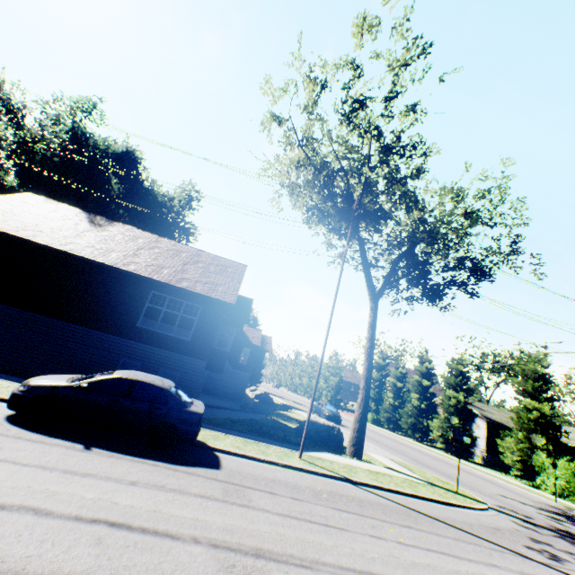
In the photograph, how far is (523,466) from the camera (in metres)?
23.0

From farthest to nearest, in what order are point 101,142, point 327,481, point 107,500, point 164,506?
point 101,142 → point 327,481 → point 164,506 → point 107,500

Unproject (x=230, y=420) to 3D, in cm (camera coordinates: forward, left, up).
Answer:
(1484, 295, -689)

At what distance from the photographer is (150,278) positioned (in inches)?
631

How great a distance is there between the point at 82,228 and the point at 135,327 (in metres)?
8.27

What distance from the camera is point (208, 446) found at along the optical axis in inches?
360

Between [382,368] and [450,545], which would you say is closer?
[450,545]

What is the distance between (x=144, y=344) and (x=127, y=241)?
7821 mm

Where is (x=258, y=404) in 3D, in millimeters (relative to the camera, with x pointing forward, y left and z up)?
(32656, 3317, -13318)

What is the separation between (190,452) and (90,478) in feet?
11.2

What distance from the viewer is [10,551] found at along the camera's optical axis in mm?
3262

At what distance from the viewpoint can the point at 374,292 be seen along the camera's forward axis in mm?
17375

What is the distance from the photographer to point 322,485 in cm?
871

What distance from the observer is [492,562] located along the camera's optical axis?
6.56 metres

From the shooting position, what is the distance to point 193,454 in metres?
8.28

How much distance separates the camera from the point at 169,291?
1628 centimetres

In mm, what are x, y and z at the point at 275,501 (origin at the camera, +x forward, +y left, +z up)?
(6570, 277, -4897)

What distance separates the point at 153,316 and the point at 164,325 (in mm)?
4862

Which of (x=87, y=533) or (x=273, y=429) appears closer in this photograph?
(x=87, y=533)

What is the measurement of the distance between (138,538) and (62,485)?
1867mm

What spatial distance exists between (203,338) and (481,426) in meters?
33.6

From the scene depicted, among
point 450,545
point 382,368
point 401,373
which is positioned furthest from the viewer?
point 382,368

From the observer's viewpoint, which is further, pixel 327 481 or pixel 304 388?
pixel 304 388
